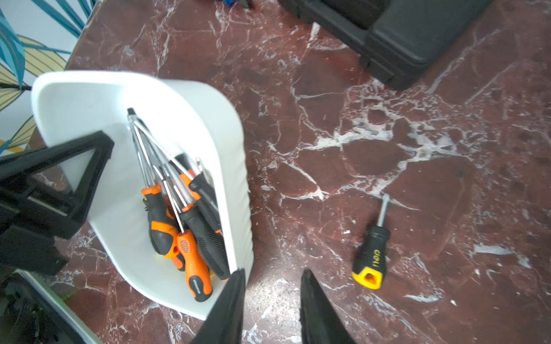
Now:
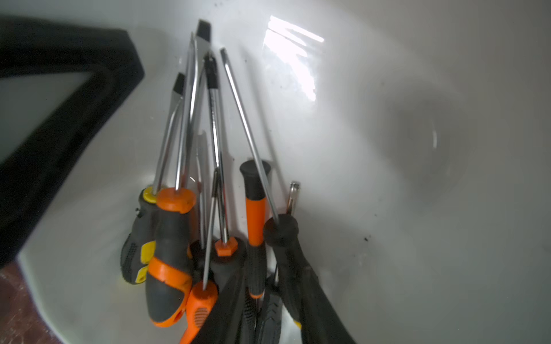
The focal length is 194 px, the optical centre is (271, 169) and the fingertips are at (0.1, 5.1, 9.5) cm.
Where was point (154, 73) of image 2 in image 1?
[121, 140]
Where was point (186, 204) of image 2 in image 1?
[154, 189]
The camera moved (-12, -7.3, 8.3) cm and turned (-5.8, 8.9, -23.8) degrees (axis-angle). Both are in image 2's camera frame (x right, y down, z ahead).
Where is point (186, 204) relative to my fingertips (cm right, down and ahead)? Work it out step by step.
Same point in image 1: (154, 189)
Lens distortion: small
With the camera's turn undone = (154, 189) rotated by (5.8, -8.9, 23.8) degrees = (114, 109)
Parallax in y = 109 - 204 = -95 px
Pixels from centre = 109 - 169 = -60 px
Depth = (focal length * move down - pixels from centre * move ahead) / parallax = (194 * (-7.3) - (-60) * 8.3) / (-95) = (-1416.2 - (-498)) / (-95) = -918.2 / (-95) = 9.7 cm
Right of the camera ≈ -4.2 cm
Down from the camera ≈ 1.6 cm
From the fingertips = (right, down, depth) - fingertips = (-4.2, 1.6, 9.7) - (0.1, 5.1, 9.5) = (-4.3, -3.5, 0.2) cm
Between the fingers? no
